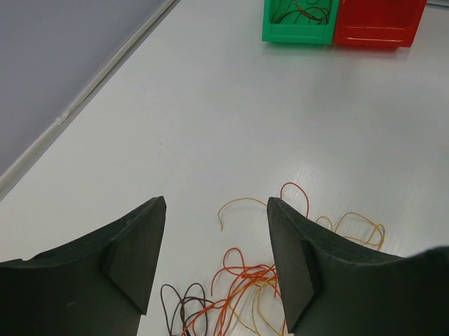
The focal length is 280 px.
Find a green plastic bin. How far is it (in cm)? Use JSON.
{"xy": [290, 28], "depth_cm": 46.8}
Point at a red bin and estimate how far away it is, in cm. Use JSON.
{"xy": [379, 24], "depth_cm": 47.2}
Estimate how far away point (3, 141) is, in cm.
46.6
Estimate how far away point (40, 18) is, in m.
0.440
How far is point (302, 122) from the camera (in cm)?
43.0
